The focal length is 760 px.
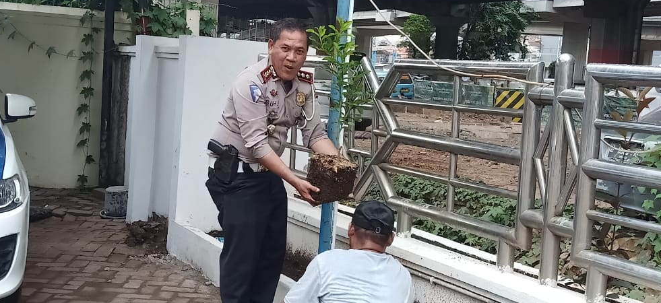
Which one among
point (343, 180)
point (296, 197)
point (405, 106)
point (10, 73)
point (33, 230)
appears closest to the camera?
point (343, 180)

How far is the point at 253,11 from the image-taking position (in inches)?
2018

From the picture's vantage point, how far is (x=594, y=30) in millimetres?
28552

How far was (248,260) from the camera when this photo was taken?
3.96 m

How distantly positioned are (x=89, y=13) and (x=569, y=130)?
6630 millimetres

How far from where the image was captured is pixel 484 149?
3.88 metres

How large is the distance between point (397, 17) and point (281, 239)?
39316 mm

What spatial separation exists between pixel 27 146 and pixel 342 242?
525cm

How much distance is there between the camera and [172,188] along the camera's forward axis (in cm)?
603

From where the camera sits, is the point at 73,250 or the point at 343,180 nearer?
the point at 343,180

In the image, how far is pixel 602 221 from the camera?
10.6ft

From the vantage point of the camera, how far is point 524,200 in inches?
145

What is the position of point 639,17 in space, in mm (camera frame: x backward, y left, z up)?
(-27685, -11308, 4913)

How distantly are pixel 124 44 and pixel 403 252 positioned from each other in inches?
222

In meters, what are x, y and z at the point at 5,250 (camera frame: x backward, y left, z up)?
(-4.09, 1.75, -0.53)

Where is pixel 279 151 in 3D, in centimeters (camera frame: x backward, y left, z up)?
(-408, 27, 0)

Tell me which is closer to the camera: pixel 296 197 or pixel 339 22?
pixel 339 22

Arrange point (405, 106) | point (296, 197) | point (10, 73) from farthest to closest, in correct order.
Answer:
point (10, 73) > point (296, 197) > point (405, 106)

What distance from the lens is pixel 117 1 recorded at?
28.5ft

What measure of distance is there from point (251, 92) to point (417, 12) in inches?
1316

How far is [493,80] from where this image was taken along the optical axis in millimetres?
3997

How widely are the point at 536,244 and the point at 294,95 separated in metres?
1.67

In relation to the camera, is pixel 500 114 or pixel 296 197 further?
pixel 296 197
